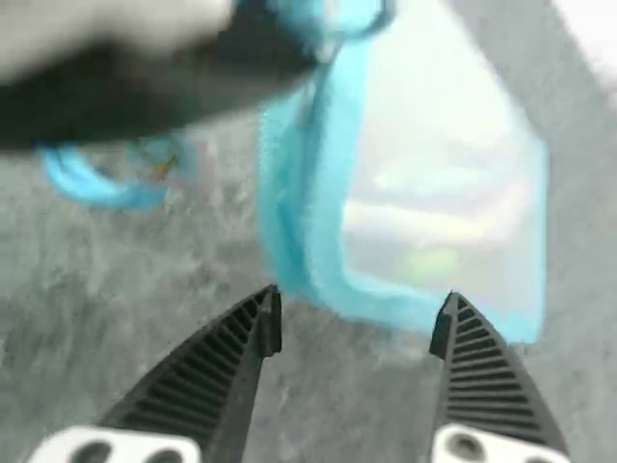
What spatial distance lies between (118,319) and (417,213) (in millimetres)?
163

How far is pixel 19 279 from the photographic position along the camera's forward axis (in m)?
0.164

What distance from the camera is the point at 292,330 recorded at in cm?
19.8

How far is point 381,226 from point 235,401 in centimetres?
15.6

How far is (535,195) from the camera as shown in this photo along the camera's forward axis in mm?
295

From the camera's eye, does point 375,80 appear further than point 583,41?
No

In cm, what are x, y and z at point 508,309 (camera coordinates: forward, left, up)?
(25.7, -11.3, -4.6)

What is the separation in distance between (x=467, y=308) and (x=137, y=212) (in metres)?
0.139

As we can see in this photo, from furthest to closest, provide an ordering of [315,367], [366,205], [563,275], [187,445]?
[563,275] → [366,205] → [315,367] → [187,445]

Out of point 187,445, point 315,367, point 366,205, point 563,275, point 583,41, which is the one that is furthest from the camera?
point 583,41

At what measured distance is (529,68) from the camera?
33.8 cm

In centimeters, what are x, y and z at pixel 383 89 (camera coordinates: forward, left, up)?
(26.5, -4.0, 8.7)

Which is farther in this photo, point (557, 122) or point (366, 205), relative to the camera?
point (557, 122)

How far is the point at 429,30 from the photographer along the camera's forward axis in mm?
298

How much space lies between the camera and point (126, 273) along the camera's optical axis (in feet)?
0.586

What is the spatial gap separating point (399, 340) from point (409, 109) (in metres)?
0.141

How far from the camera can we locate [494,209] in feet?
0.906

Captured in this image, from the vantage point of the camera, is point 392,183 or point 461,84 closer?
point 392,183

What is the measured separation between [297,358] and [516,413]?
0.123 meters

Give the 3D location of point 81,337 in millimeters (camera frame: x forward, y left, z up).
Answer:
(167, 90, -40)

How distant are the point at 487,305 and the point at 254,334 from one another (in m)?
0.181

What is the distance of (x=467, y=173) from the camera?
10.85 inches

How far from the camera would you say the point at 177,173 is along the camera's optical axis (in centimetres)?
19.9
